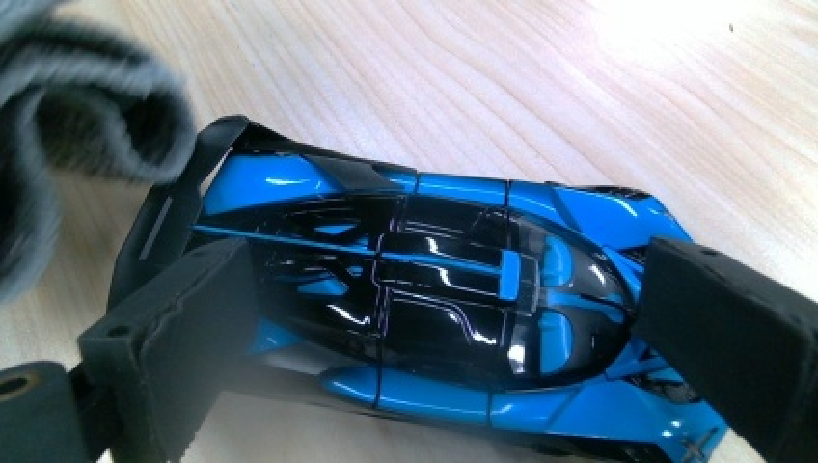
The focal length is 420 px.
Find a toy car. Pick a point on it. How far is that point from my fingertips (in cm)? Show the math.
Where the fingertips would meet: at (441, 255), depth ≈ 11.2 cm
Toy car: at (446, 284), depth ≈ 9.1 cm
Ahead = object depth - fingertip depth = 9.1 - 11.2 = -2.1 cm
Right of the fingertips ≈ -0.1 cm
Down from the fingertips ≈ 0.5 cm
Total distance = sqrt(ahead^2 + right^2 + down^2) = sqrt((-2.1)^2 + (-0.1)^2 + 0.5^2) = 2.2 cm
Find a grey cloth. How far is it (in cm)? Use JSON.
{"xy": [109, 120], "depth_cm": 9.7}
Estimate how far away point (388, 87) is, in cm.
16.3
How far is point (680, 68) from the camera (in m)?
0.164
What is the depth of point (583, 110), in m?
0.156
